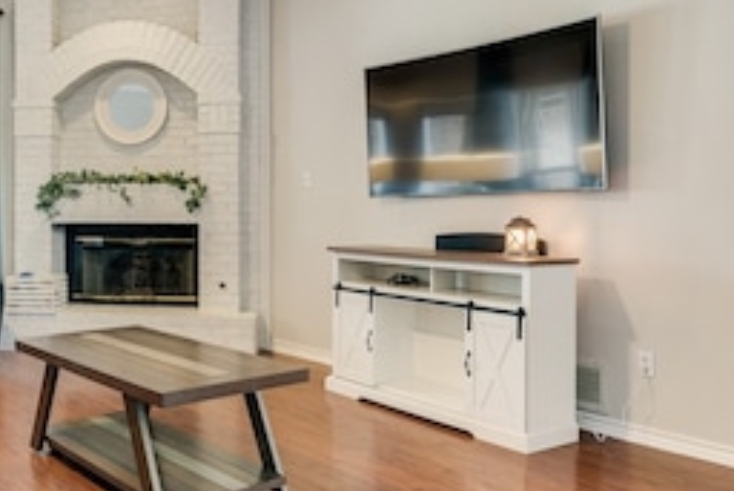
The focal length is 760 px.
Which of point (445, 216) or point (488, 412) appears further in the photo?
point (445, 216)

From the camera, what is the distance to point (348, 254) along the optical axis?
4389 mm

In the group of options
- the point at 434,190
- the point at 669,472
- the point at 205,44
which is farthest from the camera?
the point at 205,44

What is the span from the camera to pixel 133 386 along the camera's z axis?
2.50m

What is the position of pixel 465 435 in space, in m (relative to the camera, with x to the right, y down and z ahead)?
(0.41, 0.88, 3.89)

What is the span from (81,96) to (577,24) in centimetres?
371

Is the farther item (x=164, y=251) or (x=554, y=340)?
(x=164, y=251)

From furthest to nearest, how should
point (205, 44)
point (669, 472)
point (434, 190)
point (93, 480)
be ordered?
point (205, 44) → point (434, 190) → point (669, 472) → point (93, 480)

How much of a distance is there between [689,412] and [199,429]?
213 cm

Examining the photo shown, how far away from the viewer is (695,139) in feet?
12.1

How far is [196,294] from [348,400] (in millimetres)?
1743

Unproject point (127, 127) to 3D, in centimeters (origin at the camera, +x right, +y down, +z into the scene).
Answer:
(-189, -92, 567)

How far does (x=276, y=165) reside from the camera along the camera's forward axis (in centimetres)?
565

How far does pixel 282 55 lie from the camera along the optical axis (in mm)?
5547

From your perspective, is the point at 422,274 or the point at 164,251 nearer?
the point at 422,274

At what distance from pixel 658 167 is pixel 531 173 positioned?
546 mm

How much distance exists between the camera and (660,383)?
3.85 metres

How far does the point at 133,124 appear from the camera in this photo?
5.68 metres

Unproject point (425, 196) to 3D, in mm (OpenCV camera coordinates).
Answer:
(282, -295, 4618)

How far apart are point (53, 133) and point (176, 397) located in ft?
12.5

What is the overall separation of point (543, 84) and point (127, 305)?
3286mm

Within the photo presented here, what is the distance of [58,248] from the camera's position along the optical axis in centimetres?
554

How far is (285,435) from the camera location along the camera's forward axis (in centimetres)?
368
